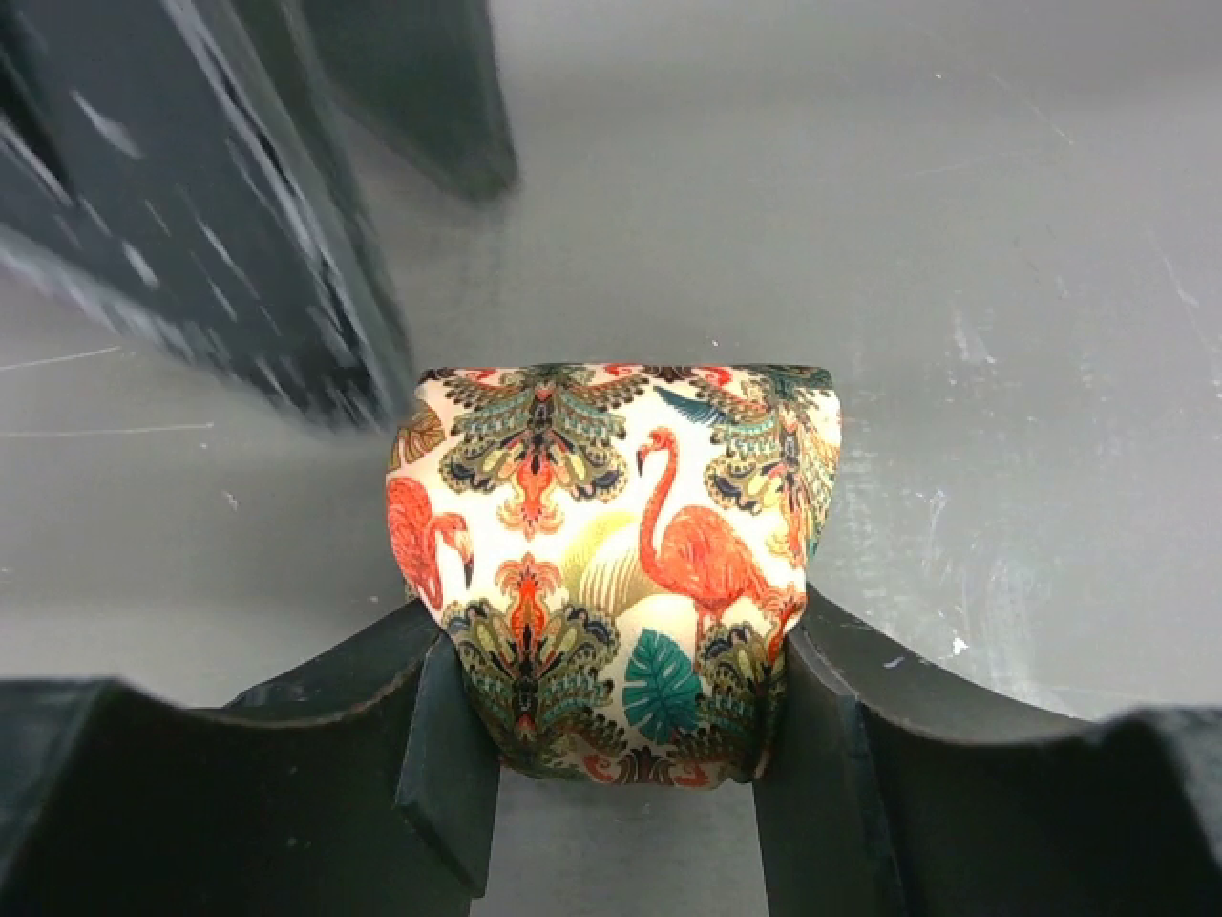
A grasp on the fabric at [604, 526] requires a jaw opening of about 5 centimeters.
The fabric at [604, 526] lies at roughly 10 centimeters from the camera.
